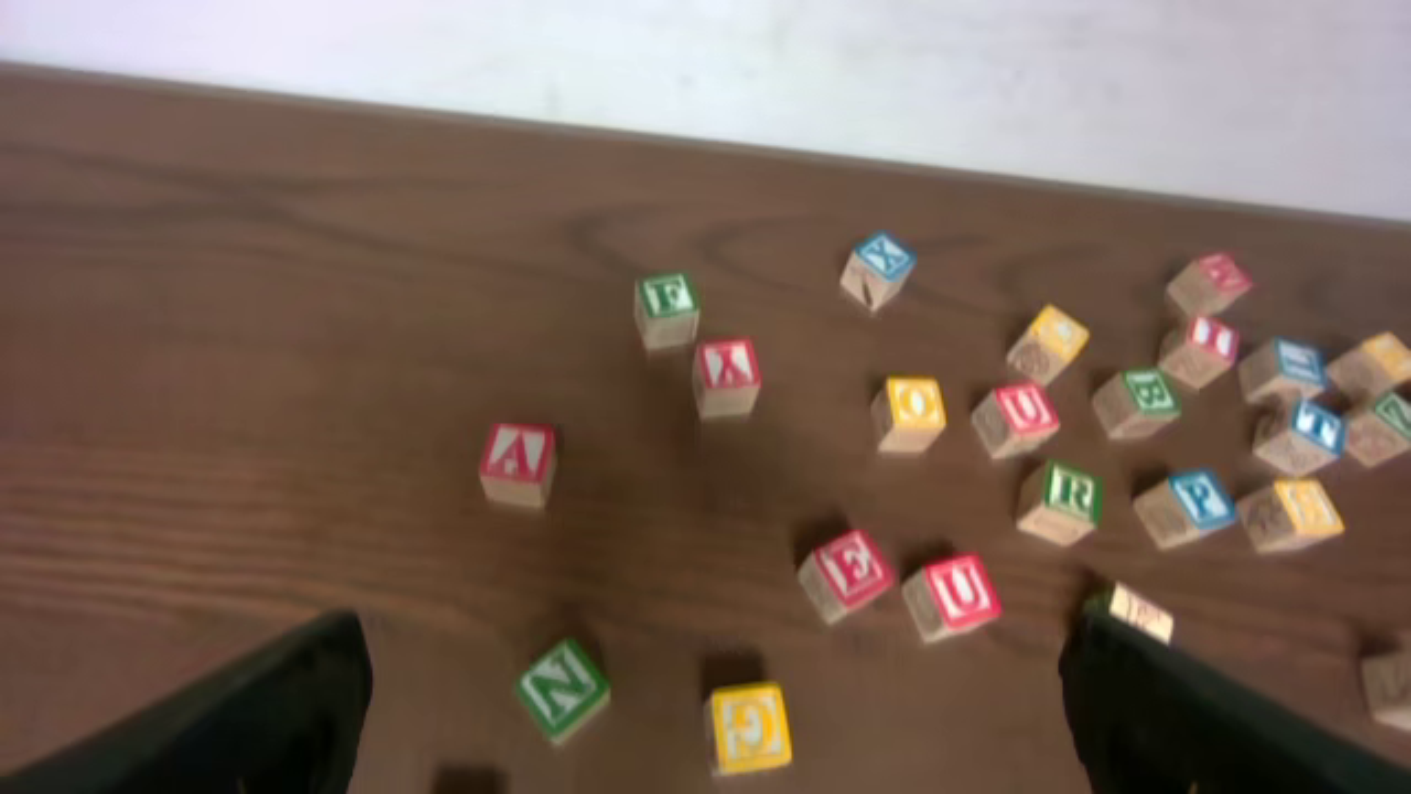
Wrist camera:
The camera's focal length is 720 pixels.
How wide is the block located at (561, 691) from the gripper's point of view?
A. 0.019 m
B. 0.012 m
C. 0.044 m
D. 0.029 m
D. 0.029 m
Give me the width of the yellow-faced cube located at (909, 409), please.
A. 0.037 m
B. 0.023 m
A. 0.037 m
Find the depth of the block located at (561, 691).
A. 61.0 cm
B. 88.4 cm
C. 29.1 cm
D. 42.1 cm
C. 29.1 cm
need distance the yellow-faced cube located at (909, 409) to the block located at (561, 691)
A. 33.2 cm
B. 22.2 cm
B. 22.2 cm
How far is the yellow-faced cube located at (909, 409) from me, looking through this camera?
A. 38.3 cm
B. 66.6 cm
A. 38.3 cm
